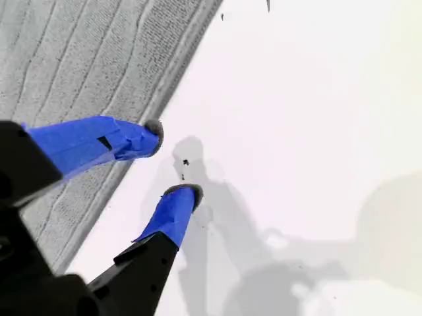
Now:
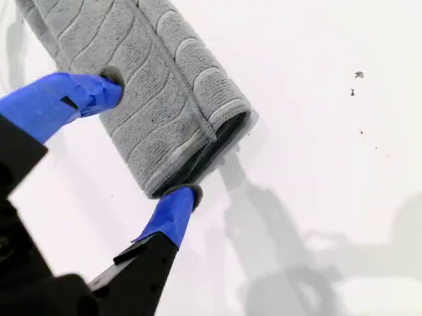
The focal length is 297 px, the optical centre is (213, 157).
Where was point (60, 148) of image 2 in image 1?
out of view
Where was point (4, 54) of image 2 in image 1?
out of view
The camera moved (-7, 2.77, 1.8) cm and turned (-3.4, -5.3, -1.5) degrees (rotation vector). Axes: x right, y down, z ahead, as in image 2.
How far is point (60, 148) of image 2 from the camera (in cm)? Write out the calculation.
Same point in image 1: out of view, so can't triangulate
Depth ≈ 28.6 cm
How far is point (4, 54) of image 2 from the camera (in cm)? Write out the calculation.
Same point in image 1: out of view, so can't triangulate
Depth ≈ 33.8 cm
